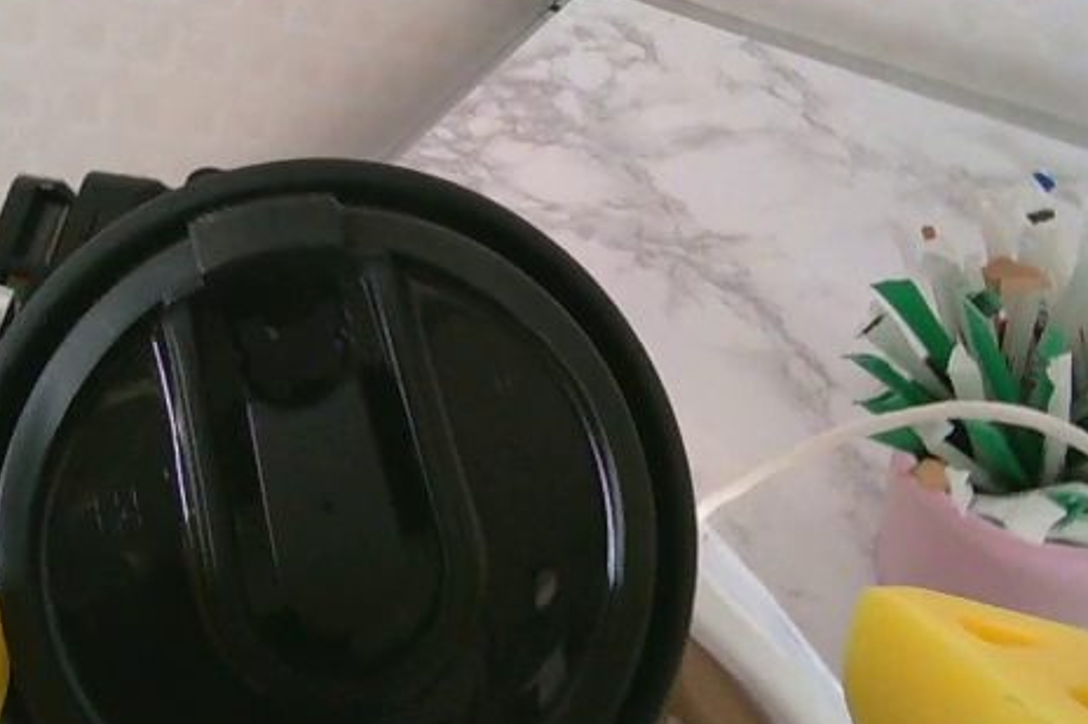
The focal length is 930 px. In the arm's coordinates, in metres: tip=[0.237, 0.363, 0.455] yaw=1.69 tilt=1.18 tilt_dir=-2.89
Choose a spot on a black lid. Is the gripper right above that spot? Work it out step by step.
Black lid: pixel (338, 523)
Spot straight below the gripper: (423, 625)
Error right in the image ≈ -0.007 m
Error up in the image ≈ 0.009 m
Image right, in the arm's axes = (cos(yaw), sin(yaw)) = (cos(1.69), sin(1.69)) = (-0.119, 0.993)
Image up, in the arm's axes = (-sin(yaw), cos(yaw)) = (-0.993, -0.119)
Move = error right * image right + error up * image up = -0.007 * (-0.119, 0.993) + 0.009 * (-0.993, -0.119) = (-0.008, -0.008) m
Target = tip + move = (0.237, 0.363) + (-0.008, -0.008) = (0.229, 0.355) m
Distance to move = sqrt((-0.008)^2 + (-0.008)^2) = 0.011 m
Lined up (within 0.02 m)? 0.011 < 0.02, so yes
